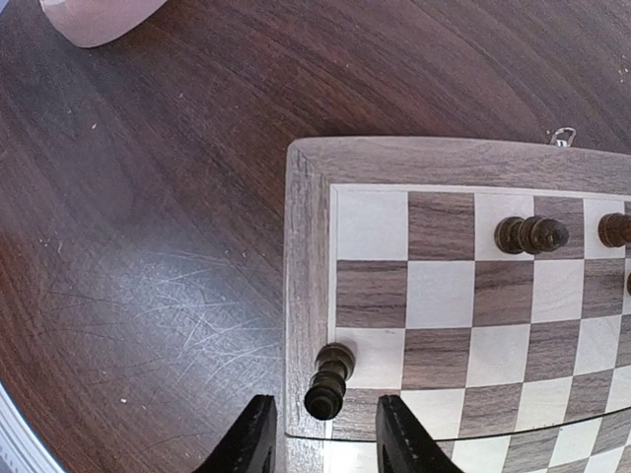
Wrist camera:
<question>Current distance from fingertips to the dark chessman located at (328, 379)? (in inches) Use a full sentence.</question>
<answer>The gap between the jaw tips and the dark chessman located at (328, 379) is about 0.6 inches.</answer>
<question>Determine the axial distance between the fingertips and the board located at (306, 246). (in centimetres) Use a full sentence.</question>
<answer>The board located at (306, 246) lies ahead of the gripper tips, along the gripper axis, by 6.9 centimetres.</answer>
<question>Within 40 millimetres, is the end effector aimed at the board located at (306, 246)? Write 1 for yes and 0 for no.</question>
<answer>1</answer>
